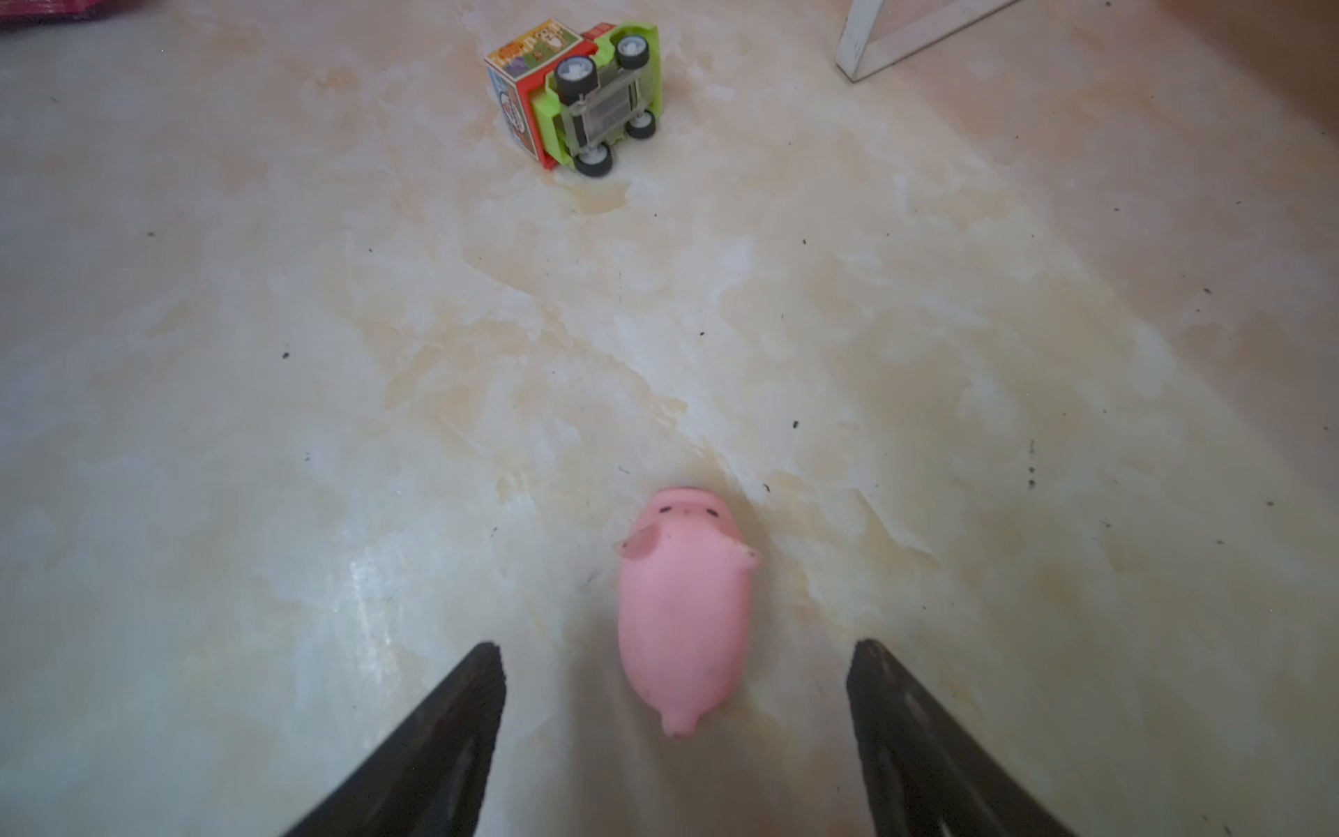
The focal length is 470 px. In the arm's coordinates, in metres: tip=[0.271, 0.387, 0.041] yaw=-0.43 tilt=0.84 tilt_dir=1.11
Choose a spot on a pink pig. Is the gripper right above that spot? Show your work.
Pink pig: at (682, 608)
Going straight down, the gripper lands at: (674, 668)
Offset right in the picture ≈ 0.001 m
Offset up in the picture ≈ 0.012 m
Picture right, in the arm's axes = (cos(yaw), sin(yaw)) = (cos(-0.43), sin(-0.43)) = (0.909, -0.417)
Picture up, in the arm's axes = (-sin(yaw), cos(yaw)) = (0.417, 0.909)
Move = offset right × picture right + offset up × picture up = 0.001 × (0.909, -0.417) + 0.012 × (0.417, 0.909) = (0.006, 0.010) m
Goal = tip + move = (0.271, 0.387) + (0.006, 0.010) = (0.277, 0.397) m
Distance to move = √(0.006² + 0.010²) = 0.012 m
Lined up (within 0.02 m)? 0.012 < 0.02, so yes
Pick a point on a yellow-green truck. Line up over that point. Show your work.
Yellow-green truck: at (580, 95)
Going straight down, the gripper lands at: (674, 668)
Offset right in the picture ≈ -0.032 m
Offset up in the picture ≈ 0.148 m
Picture right, in the arm's axes = (cos(yaw), sin(yaw)) = (cos(-0.43), sin(-0.43)) = (0.909, -0.417)
Picture up, in the arm's axes = (-sin(yaw), cos(yaw)) = (0.417, 0.909)
Move = offset right × picture right + offset up × picture up = -0.032 × (0.909, -0.417) + 0.148 × (0.417, 0.909) = (0.033, 0.148) m
Goal = tip + move = (0.271, 0.387) + (0.033, 0.148) = (0.304, 0.535) m
Distance to move = √(0.033² + 0.148²) = 0.152 m
Lined up to begin with (within 0.02 m)? 0.152 ≥ 0.02, so no
